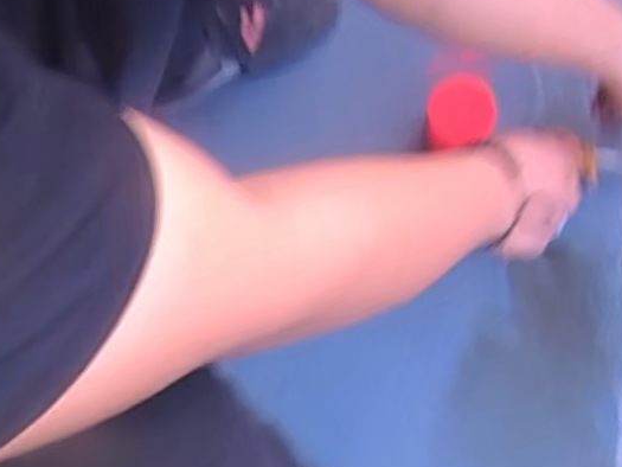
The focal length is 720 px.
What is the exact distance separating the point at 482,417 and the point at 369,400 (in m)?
0.102

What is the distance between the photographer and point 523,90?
2.363ft

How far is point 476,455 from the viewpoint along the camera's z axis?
0.616m

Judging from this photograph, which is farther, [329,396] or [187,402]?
[329,396]

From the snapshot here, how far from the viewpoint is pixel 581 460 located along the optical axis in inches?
24.02

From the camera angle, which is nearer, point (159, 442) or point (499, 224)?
point (159, 442)

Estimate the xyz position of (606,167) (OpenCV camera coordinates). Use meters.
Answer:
(0.285, -0.063, 0.679)

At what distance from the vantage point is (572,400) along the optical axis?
624 millimetres

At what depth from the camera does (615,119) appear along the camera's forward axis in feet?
1.999

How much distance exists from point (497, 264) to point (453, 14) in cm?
25.2

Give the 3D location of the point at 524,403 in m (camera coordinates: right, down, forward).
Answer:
(0.189, 0.151, 0.626)

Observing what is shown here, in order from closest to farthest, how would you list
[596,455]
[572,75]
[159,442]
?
1. [159,442]
2. [596,455]
3. [572,75]

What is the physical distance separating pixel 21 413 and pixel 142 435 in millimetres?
70

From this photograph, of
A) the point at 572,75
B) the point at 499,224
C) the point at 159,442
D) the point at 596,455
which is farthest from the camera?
the point at 572,75

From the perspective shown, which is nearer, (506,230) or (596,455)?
(506,230)

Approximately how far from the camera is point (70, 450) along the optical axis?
0.814 ft

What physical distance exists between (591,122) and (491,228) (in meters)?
0.245

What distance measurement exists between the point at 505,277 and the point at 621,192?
141mm

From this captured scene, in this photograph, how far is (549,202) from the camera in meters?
0.506

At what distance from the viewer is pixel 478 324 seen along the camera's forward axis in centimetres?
64.5

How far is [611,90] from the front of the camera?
2.010 feet

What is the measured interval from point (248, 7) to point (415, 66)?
168 mm

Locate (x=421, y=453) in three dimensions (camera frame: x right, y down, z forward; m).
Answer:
(0.096, 0.192, 0.619)
